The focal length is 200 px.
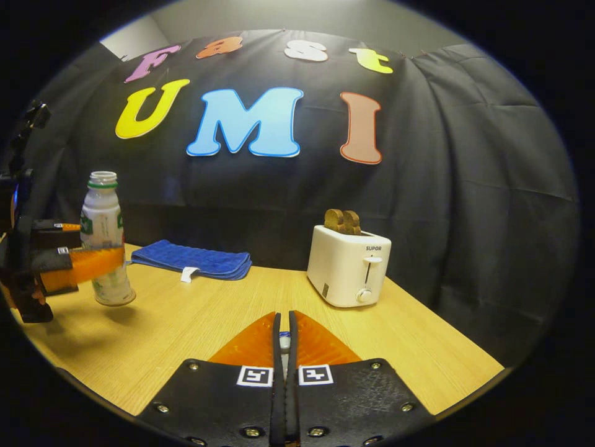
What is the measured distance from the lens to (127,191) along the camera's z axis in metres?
0.508

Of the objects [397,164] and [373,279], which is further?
[397,164]

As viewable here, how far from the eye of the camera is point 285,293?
1.305 ft

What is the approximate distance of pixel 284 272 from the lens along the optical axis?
0.542 metres

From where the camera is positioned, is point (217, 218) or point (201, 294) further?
point (217, 218)

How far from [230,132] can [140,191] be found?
39.3 cm

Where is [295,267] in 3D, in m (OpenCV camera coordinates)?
(-0.003, 0.153, 0.587)

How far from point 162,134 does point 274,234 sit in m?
0.568

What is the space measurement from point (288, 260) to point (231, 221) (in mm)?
217

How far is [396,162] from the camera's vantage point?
60.3 centimetres

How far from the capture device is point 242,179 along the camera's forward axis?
1.810 feet

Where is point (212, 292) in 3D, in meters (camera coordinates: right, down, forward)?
(-0.171, 0.160, 0.356)

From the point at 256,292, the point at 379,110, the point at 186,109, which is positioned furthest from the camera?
the point at 379,110

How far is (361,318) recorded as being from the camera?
0.997 feet

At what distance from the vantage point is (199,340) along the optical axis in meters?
0.196

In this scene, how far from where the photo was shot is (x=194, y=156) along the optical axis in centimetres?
53.1

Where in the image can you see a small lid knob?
[284, 341]

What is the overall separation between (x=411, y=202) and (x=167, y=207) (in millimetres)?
806
